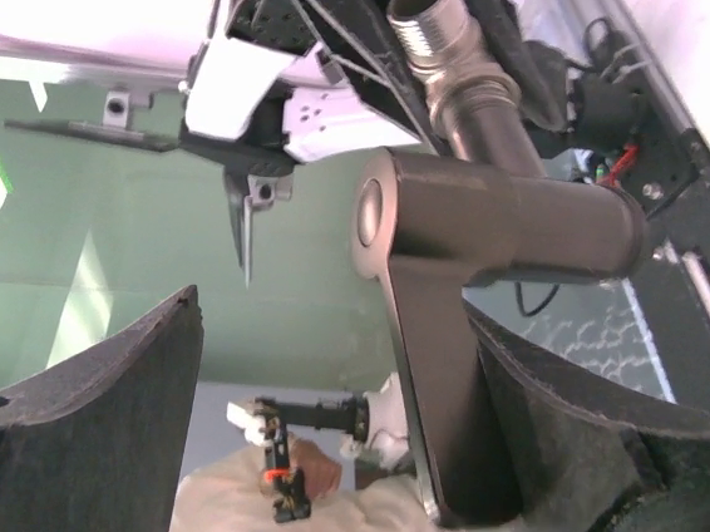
Question: left or right: which way must the fitting at pixel (x=427, y=18) be moved to line up with the gripper? Answer in JSON.
Answer: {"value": "left"}

Question: The tap at pixel (x=502, y=227) needs to end up where the fitting at pixel (x=427, y=18) is; how far left/right, up/down and forward/back should it go by the camera's axes? Answer in cm. Use signs: + is right and up and forward. Answer in JSON.
Answer: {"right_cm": -1.1, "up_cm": 5.6, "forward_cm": 2.8}

